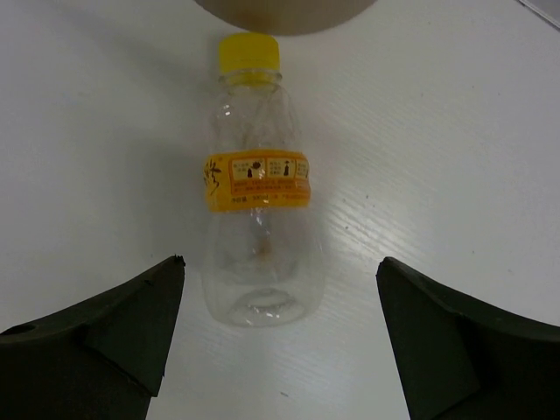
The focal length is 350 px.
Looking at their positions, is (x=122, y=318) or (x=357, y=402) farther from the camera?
(x=357, y=402)

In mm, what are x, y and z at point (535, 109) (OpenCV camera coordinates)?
(162, -68, 220)

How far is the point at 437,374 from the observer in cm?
9.3

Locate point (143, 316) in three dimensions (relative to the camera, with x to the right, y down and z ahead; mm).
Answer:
(-44, 31, 105)

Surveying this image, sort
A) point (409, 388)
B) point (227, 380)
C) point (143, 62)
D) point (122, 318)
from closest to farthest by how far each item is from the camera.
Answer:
point (122, 318), point (409, 388), point (143, 62), point (227, 380)

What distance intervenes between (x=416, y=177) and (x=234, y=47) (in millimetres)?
135

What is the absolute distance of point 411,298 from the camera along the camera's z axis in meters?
0.111

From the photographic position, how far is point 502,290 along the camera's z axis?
0.240 metres

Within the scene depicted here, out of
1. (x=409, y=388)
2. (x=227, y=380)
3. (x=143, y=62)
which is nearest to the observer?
(x=409, y=388)

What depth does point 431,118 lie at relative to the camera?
21.7 cm

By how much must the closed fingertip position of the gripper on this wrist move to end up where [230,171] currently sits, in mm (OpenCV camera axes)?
(-25, -43, 22)

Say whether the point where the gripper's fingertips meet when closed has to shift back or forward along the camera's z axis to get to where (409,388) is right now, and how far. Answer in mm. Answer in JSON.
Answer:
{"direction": "back", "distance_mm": 35}

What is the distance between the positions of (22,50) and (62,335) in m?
0.203

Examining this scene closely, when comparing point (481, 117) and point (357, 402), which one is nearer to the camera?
point (481, 117)

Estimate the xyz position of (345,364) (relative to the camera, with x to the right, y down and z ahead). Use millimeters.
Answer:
(41, 106, 241)

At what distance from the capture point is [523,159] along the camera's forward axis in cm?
22.5

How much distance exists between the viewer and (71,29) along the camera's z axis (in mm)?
195

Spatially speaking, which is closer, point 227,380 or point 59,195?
point 59,195

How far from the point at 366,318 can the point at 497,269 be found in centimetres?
9.8

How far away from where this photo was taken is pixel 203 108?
207mm

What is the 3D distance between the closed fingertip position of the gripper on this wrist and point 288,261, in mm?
78

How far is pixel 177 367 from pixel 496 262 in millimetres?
232

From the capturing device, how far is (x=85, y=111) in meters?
0.203

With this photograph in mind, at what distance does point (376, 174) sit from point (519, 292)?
136mm

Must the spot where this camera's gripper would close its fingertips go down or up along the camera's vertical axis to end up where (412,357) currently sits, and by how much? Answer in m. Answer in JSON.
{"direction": "down", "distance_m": 0.025}

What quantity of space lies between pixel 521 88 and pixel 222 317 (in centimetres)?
24.4

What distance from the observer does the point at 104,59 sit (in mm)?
199
